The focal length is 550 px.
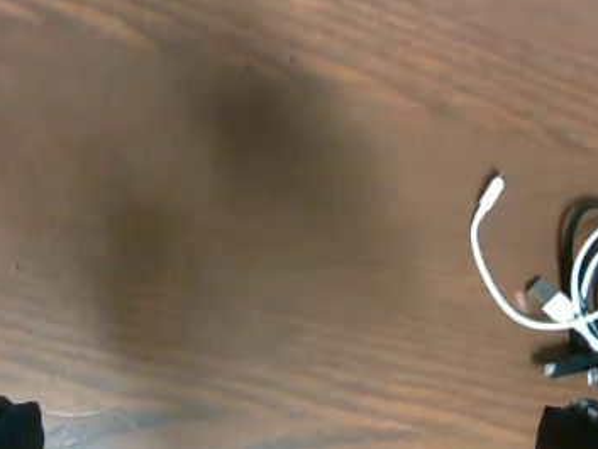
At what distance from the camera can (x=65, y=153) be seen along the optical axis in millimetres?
275

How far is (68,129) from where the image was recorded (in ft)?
0.912

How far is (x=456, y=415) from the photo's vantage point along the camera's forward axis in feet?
0.951

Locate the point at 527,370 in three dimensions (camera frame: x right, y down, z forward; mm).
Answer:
(128, 82, 306)

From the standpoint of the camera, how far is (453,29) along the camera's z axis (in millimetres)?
351

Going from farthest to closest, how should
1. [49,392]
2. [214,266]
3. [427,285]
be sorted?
[427,285]
[214,266]
[49,392]

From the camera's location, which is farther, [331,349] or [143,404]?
[331,349]

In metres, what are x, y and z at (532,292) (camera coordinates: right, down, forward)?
(0.135, 0.039, 0.318)

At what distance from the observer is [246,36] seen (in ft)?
1.033

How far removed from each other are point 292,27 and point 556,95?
177 mm

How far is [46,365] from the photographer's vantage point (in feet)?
0.818

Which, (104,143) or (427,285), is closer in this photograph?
(104,143)

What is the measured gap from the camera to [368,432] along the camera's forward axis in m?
0.277

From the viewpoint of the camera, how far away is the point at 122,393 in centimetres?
25.4

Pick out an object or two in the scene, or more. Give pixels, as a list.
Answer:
- white cable [481, 261]

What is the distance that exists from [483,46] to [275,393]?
9.85 inches

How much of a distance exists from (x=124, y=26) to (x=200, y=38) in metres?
0.041

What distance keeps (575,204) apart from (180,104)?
0.801ft
